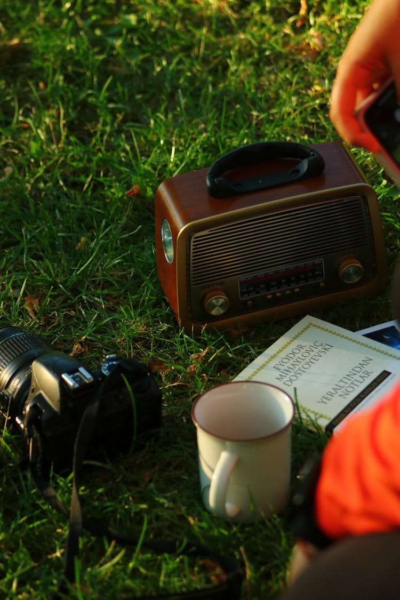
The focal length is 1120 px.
Question: Grasp planning: width of the white enamel mug at [244, 448] (centimeters)? Number only.
Answer: 7.4

Question: Grasp planning: width of the vintage radio at [266, 235] (centimeters)? Number only.
Answer: 22.4

Question: How far is the black radio handle at [260, 156] from me, looking through this camera (centimeters)? Number only.
Answer: 110.8

Question: what's the real distance the radio front panel at [280, 258] to the black radio handle at [260, 156]
Give it in centimeters. Number only.
Answer: 10.4

